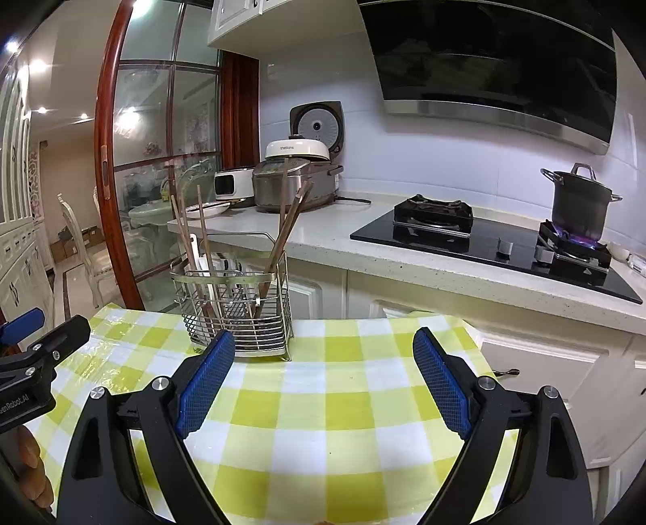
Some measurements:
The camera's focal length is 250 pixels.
1. State how much farther from the camera point (x=153, y=305) is than point (x=164, y=398). Measure in mm. Tell me briefly.
About 924 mm.
2. What is the direct line distance between point (x=184, y=195) and point (x=123, y=262) in mm? Answer in a sentence.
They're about 441 mm apart.
3. Find the depth of point (x=232, y=103). Measure in mm. Answer in a sentence.
It's roughly 1064 mm from the lens.
4. Depth estimate for point (x=123, y=262), please. Measure in mm. Tell me briefly.
785 mm, roughly.
